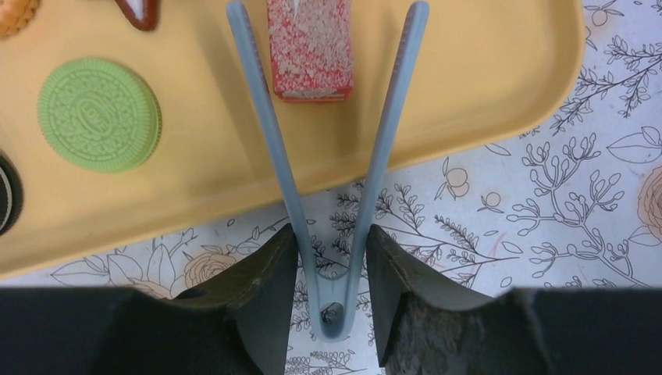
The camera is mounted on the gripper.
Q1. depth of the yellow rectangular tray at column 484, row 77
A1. I'd estimate 14.2 centimeters.

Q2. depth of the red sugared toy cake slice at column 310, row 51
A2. I'd estimate 10.8 centimeters.

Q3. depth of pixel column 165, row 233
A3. I'd estimate 13.9 centimeters.

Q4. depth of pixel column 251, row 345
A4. I'd estimate 6.9 centimeters.

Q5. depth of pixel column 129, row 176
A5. I'd estimate 14.4 centimeters.

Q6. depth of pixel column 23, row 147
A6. I'd estimate 14.0 centimeters.

